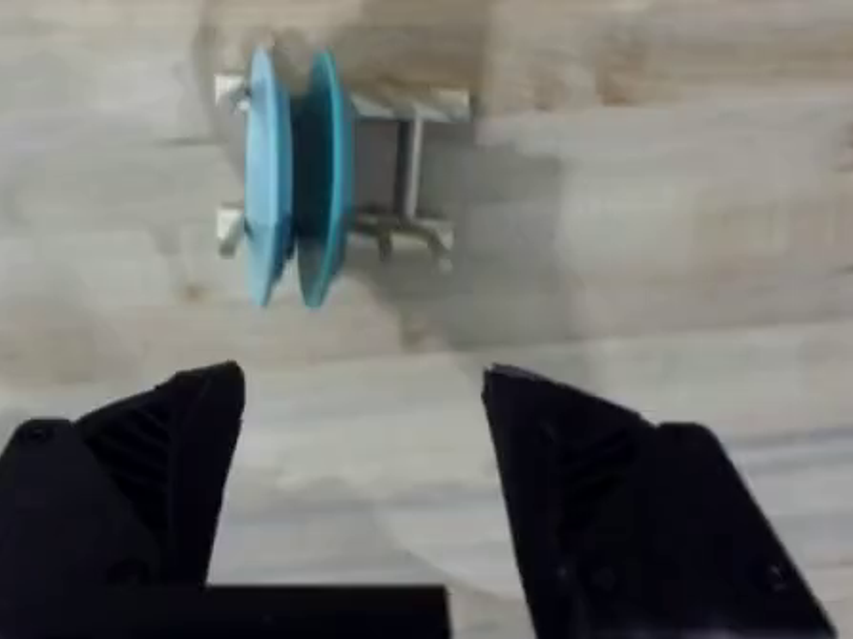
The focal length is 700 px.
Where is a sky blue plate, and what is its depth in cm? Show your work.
Pixel: (268, 126)
Opposite edges: (269, 50), (269, 302)
Apparent size = 302 - 50 = 252 px
Physical size ≈ 9.9 cm
Depth = focal length × physical size / apparent size = 700 × 9.9 / 252 = 27.5 cm
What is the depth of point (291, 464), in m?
0.444
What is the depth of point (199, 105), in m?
0.359
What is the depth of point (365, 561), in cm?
47.6
